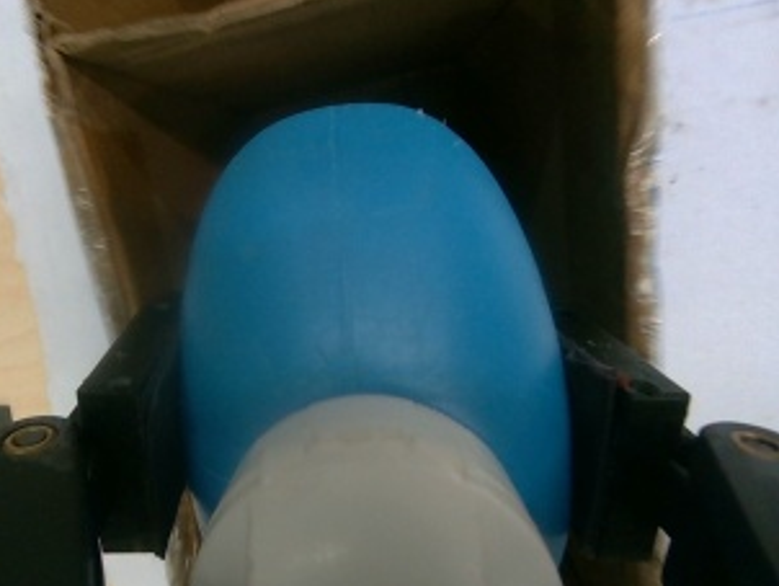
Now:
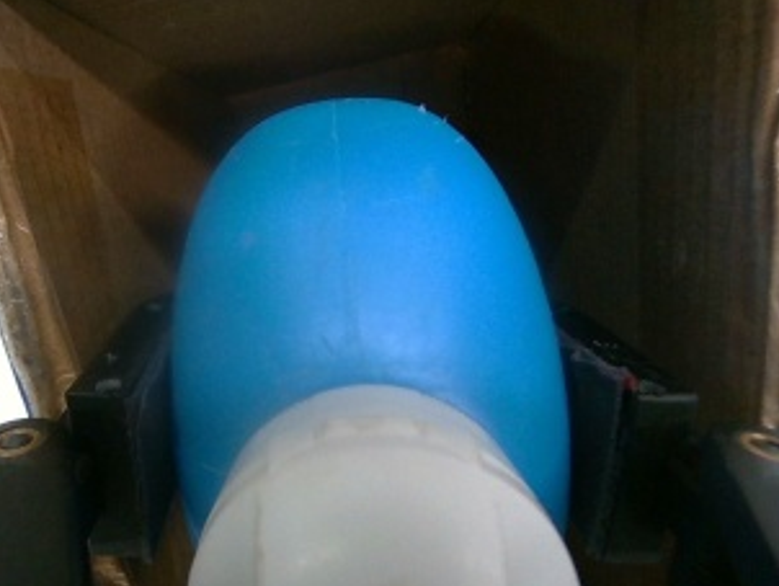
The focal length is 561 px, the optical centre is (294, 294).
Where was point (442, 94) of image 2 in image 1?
[437, 108]
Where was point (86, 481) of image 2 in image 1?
on the gripper
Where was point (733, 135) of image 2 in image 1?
[605, 167]
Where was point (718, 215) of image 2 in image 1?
[602, 225]
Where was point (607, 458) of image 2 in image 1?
on the gripper
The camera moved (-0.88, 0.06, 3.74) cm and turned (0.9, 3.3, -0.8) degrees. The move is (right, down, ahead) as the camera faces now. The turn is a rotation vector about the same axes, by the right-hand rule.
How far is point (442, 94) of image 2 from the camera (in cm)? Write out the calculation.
Same point in image 1: (437, 108)
Lens distortion: small
Without the rotation = (437, 108) rotated by (-0.9, -3.3, 0.8) degrees = (405, 122)
Parallax in x = 405 − 442 = -37 px
Pixels from centre = 405 − 294 = 111 px
Depth = (focal length × move right − pixels from centre × move ahead) / parallax = (561 × (-0.88) − 111 × 3.74) / (-37) = (-493.68 − 415.14) / (-37) = -908.82 / (-37) = 24.6 cm
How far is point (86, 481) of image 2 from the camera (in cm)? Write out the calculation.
Same point in image 1: it moves with the camera, so can't triangulate
Estimated depth ≈ 6.8 cm
